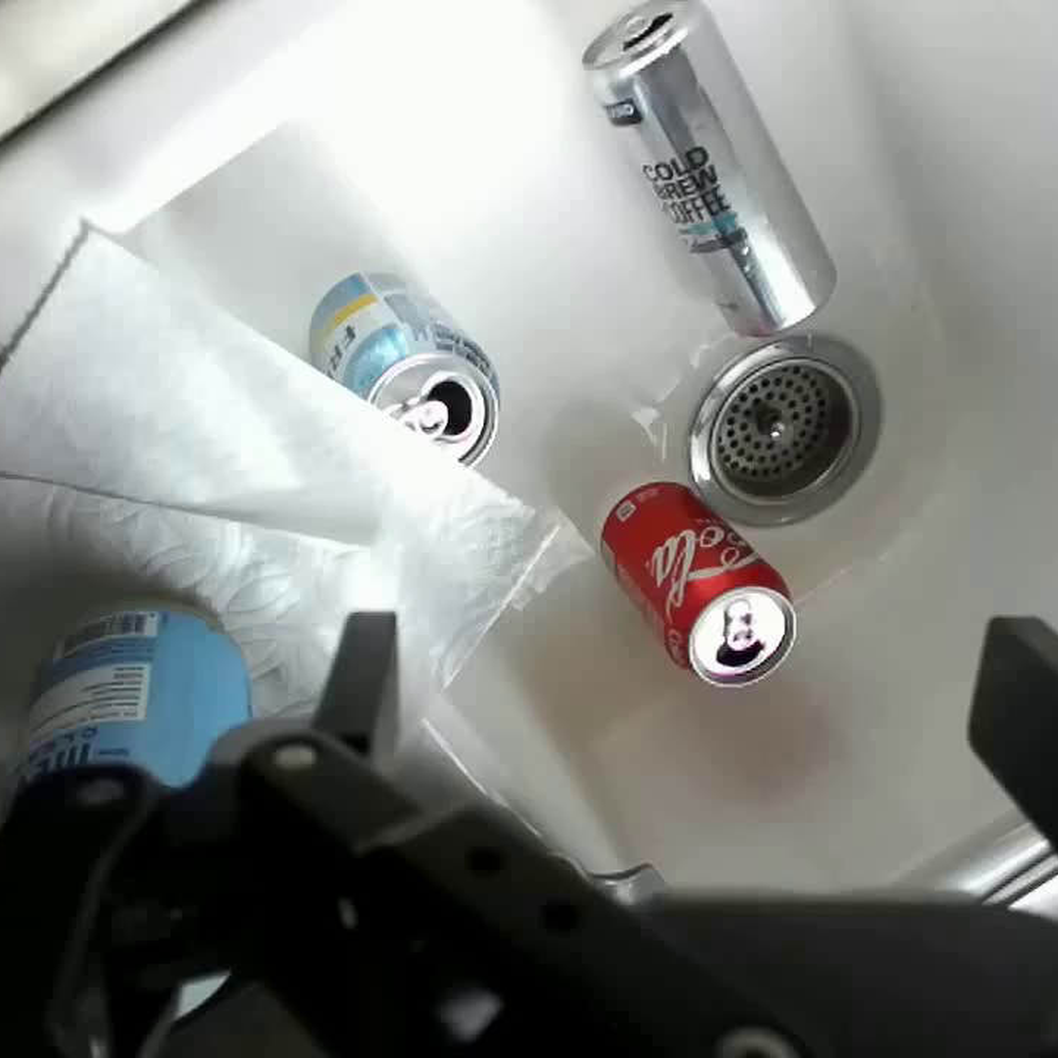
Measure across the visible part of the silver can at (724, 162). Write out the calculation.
Actual size ≈ 5.8 cm
Opposite edges: (654, 198), (769, 140)
Size in pixels = √((769 - 654)² + (198 - 140)²) = 129 px
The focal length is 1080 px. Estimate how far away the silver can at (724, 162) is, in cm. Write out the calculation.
Depth = focal length · actual size / size in pixels = 1080 · 5.8 / 129 = 48.6 cm
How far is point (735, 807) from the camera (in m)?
0.640
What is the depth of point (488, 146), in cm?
50.0
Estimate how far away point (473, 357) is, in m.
0.442
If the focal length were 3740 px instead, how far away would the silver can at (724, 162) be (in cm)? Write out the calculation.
Depth = focal length · actual size / size in pixels = 3740 · 5.8 / 129 = 168.2 cm
